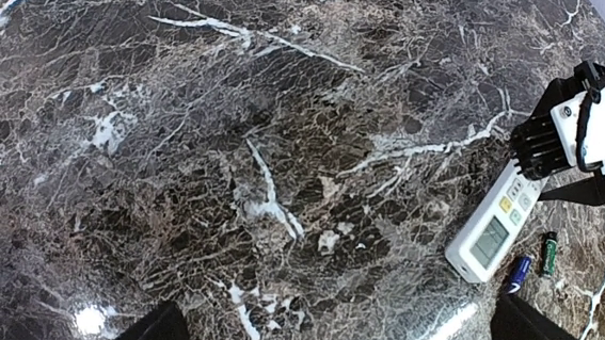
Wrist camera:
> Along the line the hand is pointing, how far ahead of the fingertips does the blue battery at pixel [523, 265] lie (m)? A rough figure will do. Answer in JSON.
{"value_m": 0.13}
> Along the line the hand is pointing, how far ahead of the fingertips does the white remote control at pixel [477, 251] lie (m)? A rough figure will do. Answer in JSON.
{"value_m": 0.12}
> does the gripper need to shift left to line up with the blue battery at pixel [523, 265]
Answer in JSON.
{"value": false}
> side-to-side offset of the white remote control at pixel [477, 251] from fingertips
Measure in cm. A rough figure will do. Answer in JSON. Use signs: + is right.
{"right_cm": 10}
